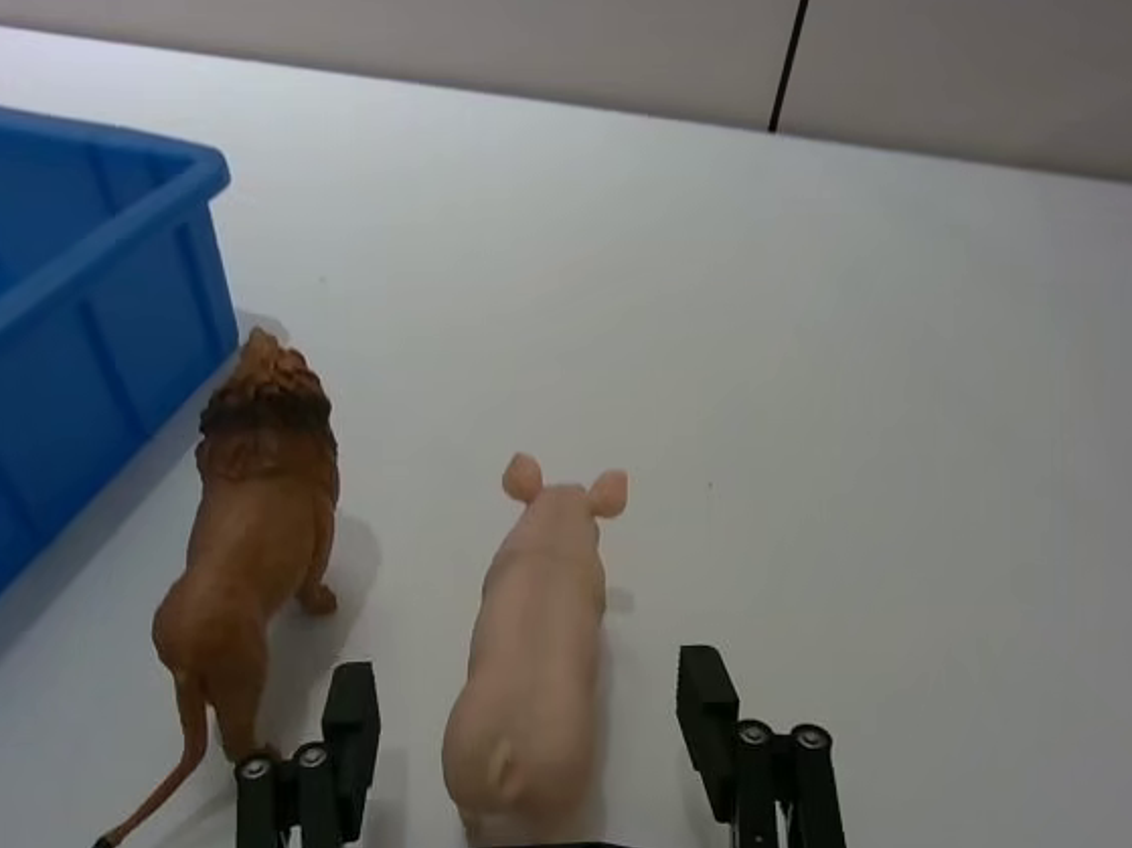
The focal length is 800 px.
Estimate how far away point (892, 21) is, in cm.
40.5
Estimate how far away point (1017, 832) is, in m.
0.18
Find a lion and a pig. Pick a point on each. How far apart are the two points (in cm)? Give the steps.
Lion: pixel (268, 450), depth ≈ 18.7 cm
Pig: pixel (519, 749), depth ≈ 15.1 cm
Offset across the image ≈ 8.2 cm
Depth offset = 18.7 - 15.1 = 3.6 cm
Straight-line distance = √(offset across the image² + depth offset²) = √(8.2² + 3.6²) = 9.0 cm
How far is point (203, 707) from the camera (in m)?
0.17
